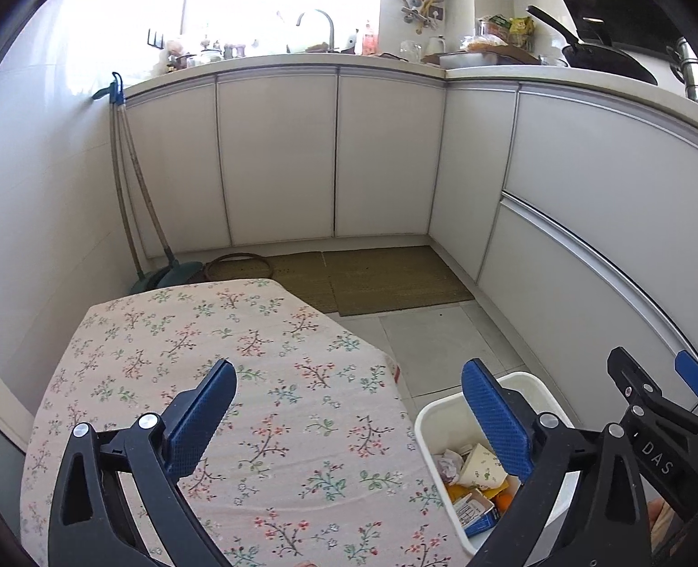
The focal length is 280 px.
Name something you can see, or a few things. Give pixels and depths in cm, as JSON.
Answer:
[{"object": "floral tablecloth", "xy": [253, 397], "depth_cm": 32.0}]

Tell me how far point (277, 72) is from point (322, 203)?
509 mm

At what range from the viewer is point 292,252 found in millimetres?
1112

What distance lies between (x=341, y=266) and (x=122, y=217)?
822 mm

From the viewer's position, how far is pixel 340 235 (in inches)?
42.80

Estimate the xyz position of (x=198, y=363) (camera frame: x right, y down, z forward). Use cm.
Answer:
(-21.6, 11.5, 34.8)

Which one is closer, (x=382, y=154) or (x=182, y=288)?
(x=182, y=288)

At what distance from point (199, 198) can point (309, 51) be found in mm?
829

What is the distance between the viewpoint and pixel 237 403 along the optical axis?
309mm

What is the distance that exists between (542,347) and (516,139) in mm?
541

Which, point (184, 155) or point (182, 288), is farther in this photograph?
point (184, 155)

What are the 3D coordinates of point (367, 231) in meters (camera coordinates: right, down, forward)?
(0.076, -0.208, 1.100)

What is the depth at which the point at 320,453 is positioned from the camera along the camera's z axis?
0.266m

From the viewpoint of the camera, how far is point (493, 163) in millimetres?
675

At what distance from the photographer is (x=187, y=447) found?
0.062m

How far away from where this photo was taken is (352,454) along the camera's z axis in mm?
266

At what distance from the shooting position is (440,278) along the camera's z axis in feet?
3.369

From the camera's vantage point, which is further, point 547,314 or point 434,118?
point 434,118
